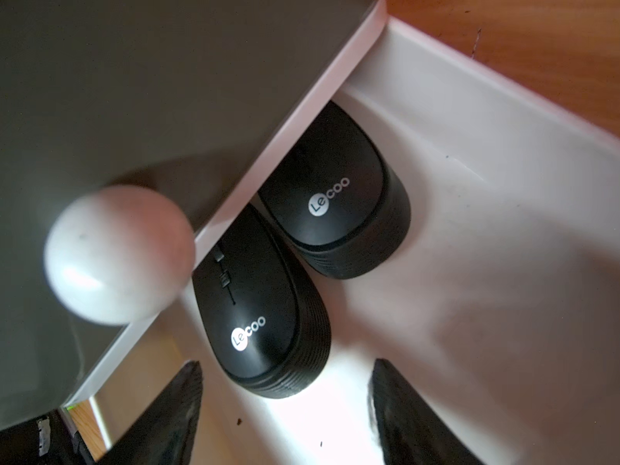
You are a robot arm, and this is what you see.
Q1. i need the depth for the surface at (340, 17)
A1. 0.082 m.

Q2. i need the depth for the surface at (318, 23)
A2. 0.079 m.

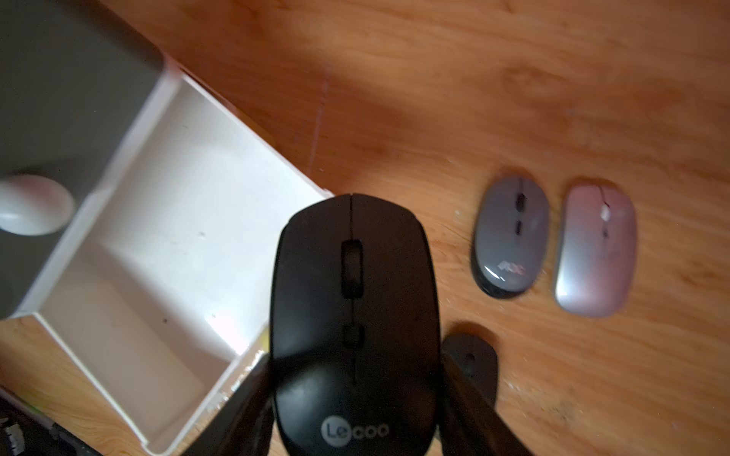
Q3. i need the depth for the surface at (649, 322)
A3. 0.229 m.

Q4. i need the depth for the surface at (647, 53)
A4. 0.238 m.

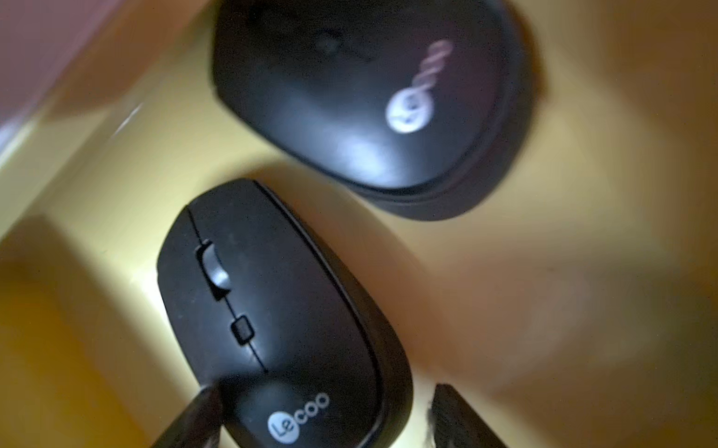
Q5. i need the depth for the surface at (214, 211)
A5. 0.094 m.

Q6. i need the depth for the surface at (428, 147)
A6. 0.083 m.

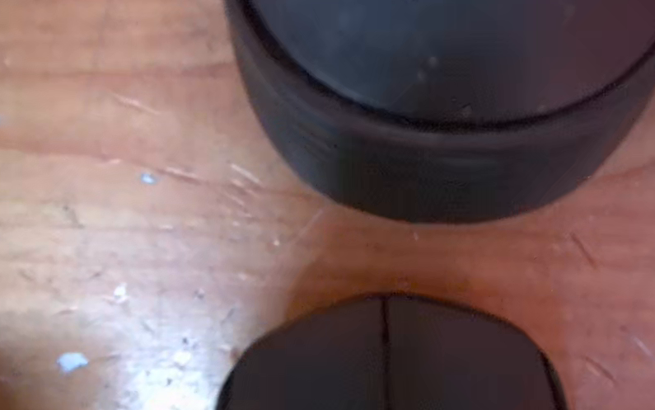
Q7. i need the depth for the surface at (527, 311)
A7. 0.091 m.

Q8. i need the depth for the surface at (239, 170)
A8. 0.092 m.

